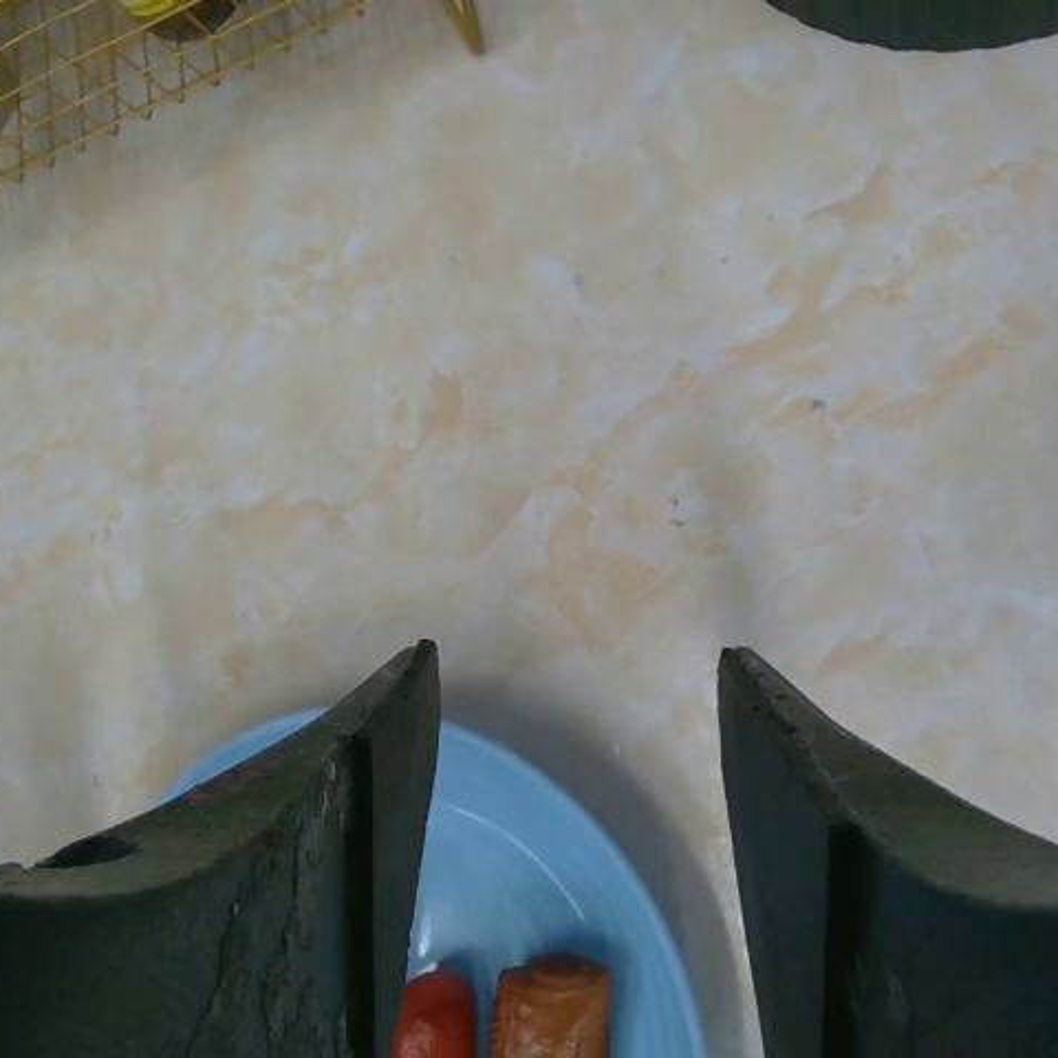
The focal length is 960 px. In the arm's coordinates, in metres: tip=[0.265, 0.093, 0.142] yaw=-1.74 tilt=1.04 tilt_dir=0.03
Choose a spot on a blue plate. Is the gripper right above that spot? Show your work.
Blue plate: pixel (534, 891)
Where the gripper would land: (729, 668)
Gap right in the image: about -0.058 m
Gap up in the image: about -0.065 m
Image right, in the arm's axes = (cos(yaw), sin(yaw)) = (cos(-1.74), sin(-1.74)) = (-0.168, -0.986)
Image up, in the arm's axes = (-sin(yaw), cos(yaw)) = (0.986, -0.168)
Move = gap right * image right + gap up * image up = -0.058 * (-0.168, -0.986) + (-0.065) * (0.986, -0.168) = (-0.054, 0.068) m
New position = tip + move = (0.265, 0.093) + (-0.054, 0.068) = (0.211, 0.161) m
Distance to move = sqrt((-0.054)^2 + 0.068^2) = 0.087 m
Lined up (within 0.02 m)? 0.087 >= 0.02, so no
